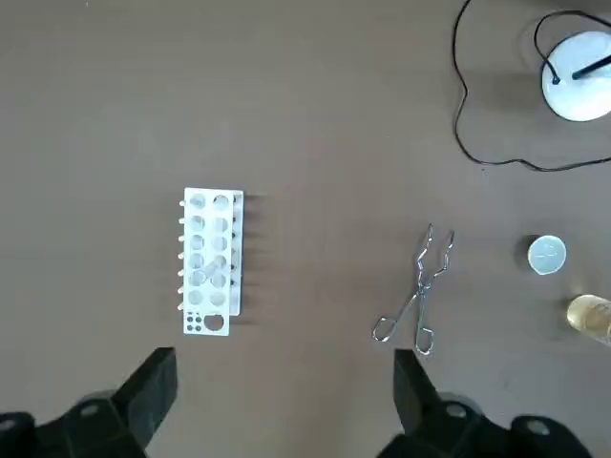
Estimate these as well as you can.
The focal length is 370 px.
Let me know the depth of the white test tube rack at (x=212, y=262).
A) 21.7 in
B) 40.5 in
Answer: A
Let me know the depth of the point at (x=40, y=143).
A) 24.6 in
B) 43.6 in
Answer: A
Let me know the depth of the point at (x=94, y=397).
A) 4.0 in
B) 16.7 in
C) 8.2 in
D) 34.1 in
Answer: A
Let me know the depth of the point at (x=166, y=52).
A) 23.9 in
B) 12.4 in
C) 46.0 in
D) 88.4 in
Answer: A
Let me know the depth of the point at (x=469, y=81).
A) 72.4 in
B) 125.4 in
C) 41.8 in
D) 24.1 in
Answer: D
